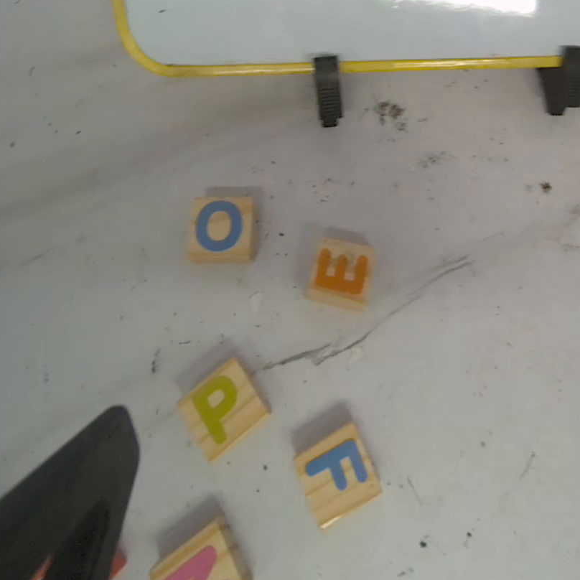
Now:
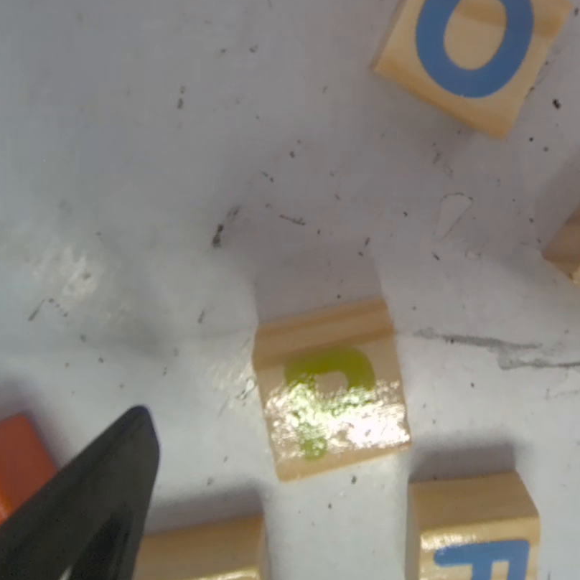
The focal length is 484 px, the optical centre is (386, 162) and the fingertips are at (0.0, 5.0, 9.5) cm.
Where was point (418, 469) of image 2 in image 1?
[296, 443]
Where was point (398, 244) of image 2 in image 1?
[237, 329]
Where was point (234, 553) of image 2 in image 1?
[205, 526]
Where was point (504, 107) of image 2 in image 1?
[242, 245]
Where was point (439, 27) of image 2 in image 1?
[205, 231]
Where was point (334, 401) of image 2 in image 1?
[220, 407]
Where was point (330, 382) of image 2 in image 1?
[215, 397]
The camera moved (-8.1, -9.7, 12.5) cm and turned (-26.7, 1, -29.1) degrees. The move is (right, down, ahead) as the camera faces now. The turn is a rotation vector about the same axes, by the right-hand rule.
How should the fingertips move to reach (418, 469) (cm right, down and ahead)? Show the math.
Match in image 1: (296, 443)
Lens distortion: small
Corrected for the turn = (296, 443) rotated by (26.7, -1, 29.1) degrees = (239, 131)
Parallax in y = 131 − 469 = -338 px
Pixels from centre = 131 − 162 = -31 px
Depth = (focal length × move down − pixels from centre × move ahead) ÷ parallax = (484 × (-9.7) − (-31) × 12.5) ÷ (-338) = (-4694.8 − (-387.5)) ÷ (-338) = -4307.3 ÷ (-338) = 12.7 cm
Right of the camera ≈ 0.8 cm
Down from the camera ≈ 7.5 cm
From the fingertips = (right, down, depth) − fingertips = (0.8, 7.5, 12.7) − (0.0, 5.0, 9.5) = (0.8, 2.5, 3.2) cm
Would the fingertips close on that exact spot? no
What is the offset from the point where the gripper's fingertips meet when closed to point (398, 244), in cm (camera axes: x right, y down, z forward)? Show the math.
Match in image 1: (237, 329)
Lens distortion: small
Corrected for the turn = (237, 329) rotated by (26.7, -1, 29.1) degrees = (224, 12)
Parallax in y = 12 − 244 = -232 px
Pixels from centre = 12 − 162 = -150 px
Depth = (focal length × move down − pixels from centre × move ahead) ÷ parallax = (484 × (-9.7) − (-150) × 12.5) ÷ (-232) = (-4694.8 − (-1875)) ÷ (-232) = -2819.8 ÷ (-232) = 12.2 cm
Right of the camera ≈ 0.3 cm
Down from the camera ≈ 1.9 cm
From the fingertips = (right, down, depth) − fingertips = (0.3, 1.9, 12.2) − (0.0, 5.0, 9.5) = (0.3, -3.1, 2.7) cm
Would the fingertips close on that exact spot? no
